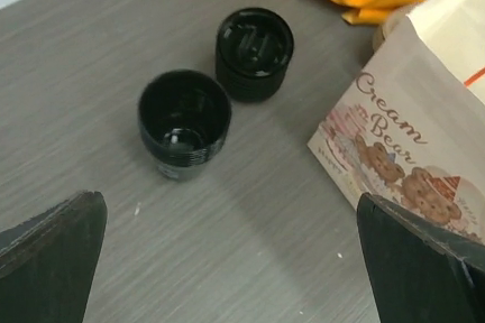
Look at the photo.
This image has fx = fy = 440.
**Question:** Lateral offset direction of the black cup located at (x=255, y=39) relative to the TCP: left or right?
**Answer:** Easy: right.

**Question:** Forward gap along the gripper's axis between gripper tips and the black cup located at (x=255, y=39)? No need to be exact.
**Answer:** About 348 millimetres along the axis.

